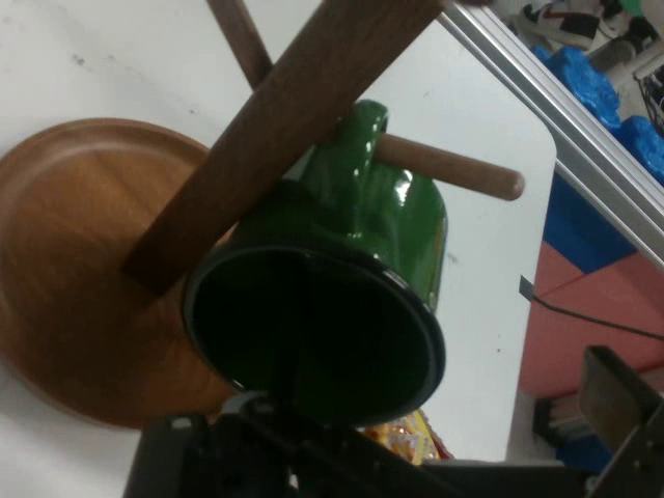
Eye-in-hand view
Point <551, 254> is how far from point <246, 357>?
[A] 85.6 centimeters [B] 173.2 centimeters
A
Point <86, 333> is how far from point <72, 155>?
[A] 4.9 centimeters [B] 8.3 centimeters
B
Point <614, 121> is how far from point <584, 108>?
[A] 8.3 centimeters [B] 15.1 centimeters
A
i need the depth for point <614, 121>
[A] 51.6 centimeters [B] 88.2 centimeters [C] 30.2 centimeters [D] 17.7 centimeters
B
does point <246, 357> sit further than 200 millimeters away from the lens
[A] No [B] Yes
B
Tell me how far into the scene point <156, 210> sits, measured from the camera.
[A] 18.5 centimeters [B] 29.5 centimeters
B
